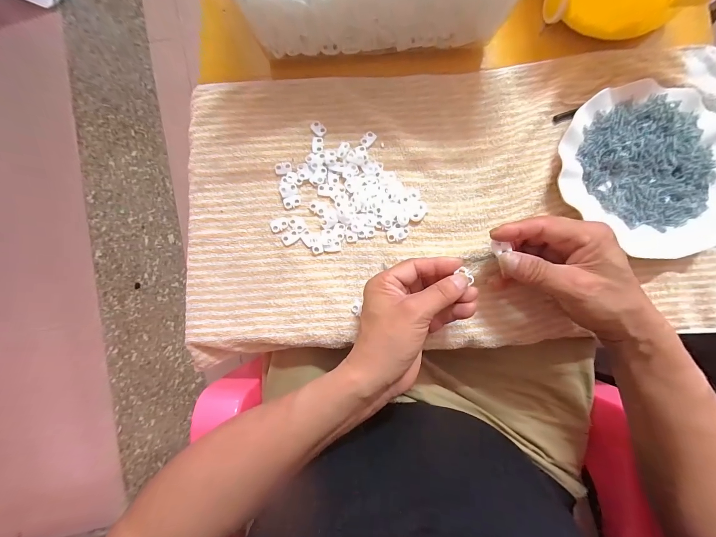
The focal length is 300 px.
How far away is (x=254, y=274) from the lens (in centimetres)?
32.5

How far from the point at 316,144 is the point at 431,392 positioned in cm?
31.7

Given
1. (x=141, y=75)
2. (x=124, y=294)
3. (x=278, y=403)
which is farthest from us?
(x=141, y=75)

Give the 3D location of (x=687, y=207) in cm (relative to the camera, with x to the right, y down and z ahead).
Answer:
(34.1, -6.3, 31.4)

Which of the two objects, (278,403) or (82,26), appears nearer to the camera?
(278,403)

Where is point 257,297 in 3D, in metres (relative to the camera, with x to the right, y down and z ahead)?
(-0.106, 0.031, 0.322)

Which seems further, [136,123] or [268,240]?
[136,123]

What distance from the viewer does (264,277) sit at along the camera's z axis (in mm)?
324

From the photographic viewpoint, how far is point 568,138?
319 mm

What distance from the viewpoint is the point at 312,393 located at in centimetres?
25.1

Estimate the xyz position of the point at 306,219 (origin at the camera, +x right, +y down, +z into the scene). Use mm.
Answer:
(-56, -53, 330)

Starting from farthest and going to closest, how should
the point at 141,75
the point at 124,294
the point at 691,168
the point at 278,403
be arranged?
the point at 141,75, the point at 124,294, the point at 691,168, the point at 278,403

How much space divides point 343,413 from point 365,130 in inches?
11.29

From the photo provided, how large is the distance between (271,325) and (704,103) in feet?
1.723

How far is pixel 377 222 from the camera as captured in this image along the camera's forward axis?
0.326m

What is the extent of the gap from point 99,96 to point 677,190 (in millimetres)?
1309

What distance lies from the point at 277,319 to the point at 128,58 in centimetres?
109.0

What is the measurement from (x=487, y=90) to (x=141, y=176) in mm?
932

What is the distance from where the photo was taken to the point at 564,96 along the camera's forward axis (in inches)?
13.31

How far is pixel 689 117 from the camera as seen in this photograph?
0.319 metres

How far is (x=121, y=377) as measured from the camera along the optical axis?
0.799 m

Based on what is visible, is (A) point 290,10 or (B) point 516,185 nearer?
(A) point 290,10

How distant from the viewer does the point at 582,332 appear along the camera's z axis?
0.309m
